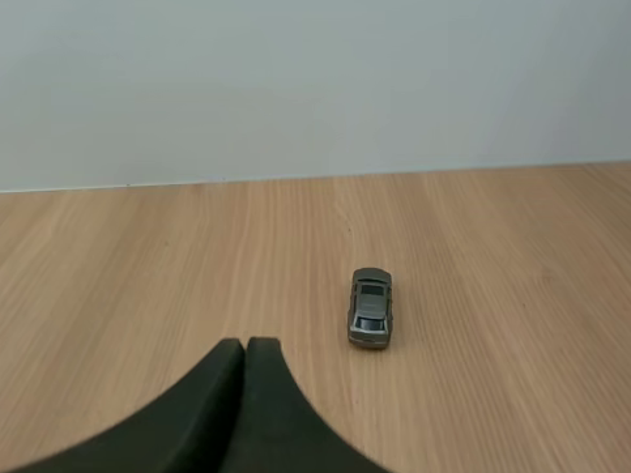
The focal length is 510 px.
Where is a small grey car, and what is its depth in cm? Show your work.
Location: (370, 312)
Opposite edges: (349, 308), (391, 308)
Apparent size = 391 − 349 = 42 px
True size ≈ 2.5 cm
Depth = focal length × true size ÷ apparent size = 510 × 2.5 ÷ 42 = 30.4 cm
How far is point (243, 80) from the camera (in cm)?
44.1
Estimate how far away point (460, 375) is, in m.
0.277
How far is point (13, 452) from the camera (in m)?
0.252
